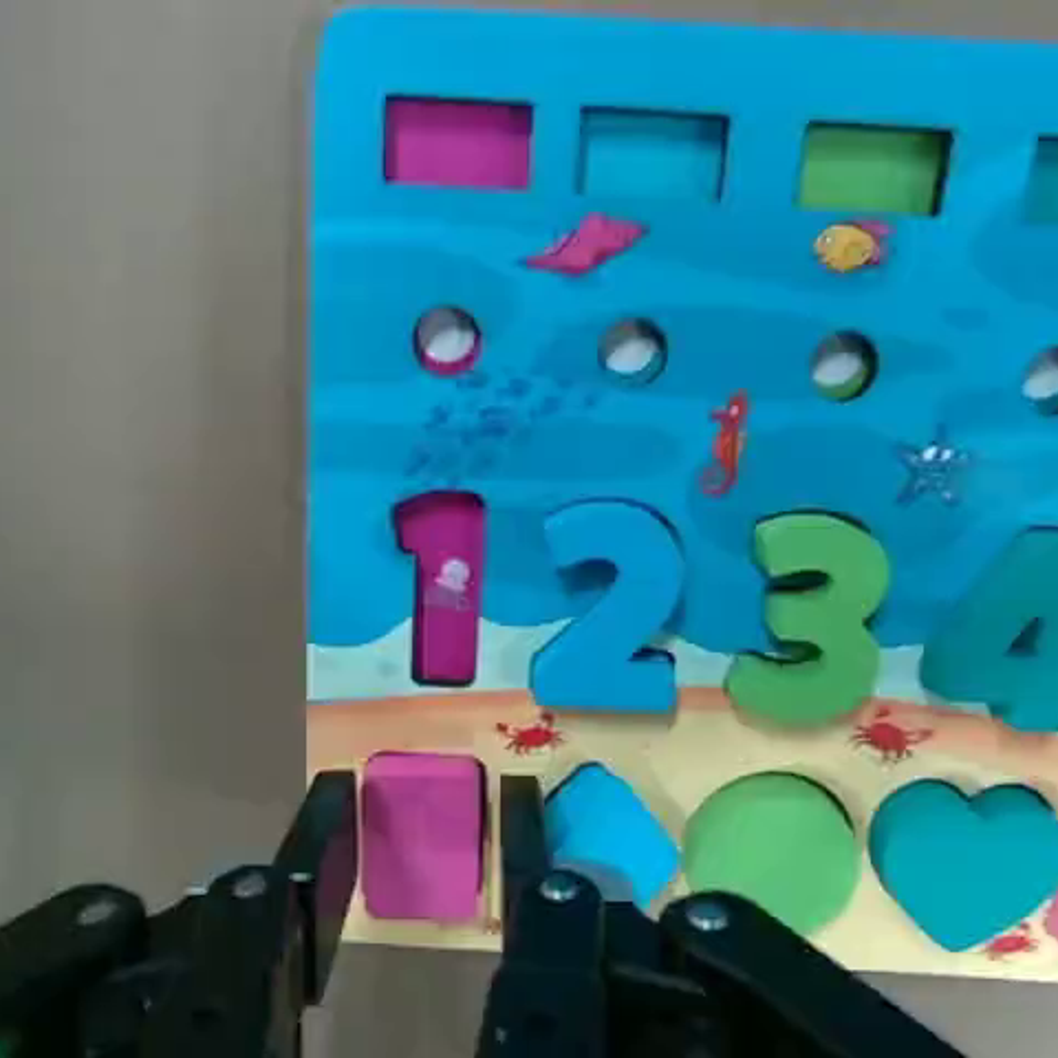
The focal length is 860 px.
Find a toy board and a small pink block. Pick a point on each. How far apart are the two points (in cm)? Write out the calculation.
Toy board: at (746, 353), depth ~ 14.9 cm
Small pink block: at (422, 799), depth ~ 16.5 cm
Offset across the image ~ 10.1 cm
Depth offset = 16.5 - 14.9 = 1.6 cm
Total distance = sqrt(offset across the image**2 + depth offset**2) = sqrt(10.1**2 + 1.6**2) = 10.2 cm
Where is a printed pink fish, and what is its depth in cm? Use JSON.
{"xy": [602, 236], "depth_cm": 14.5}
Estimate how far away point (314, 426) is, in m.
0.15
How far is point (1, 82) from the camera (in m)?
0.15
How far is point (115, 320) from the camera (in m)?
0.15
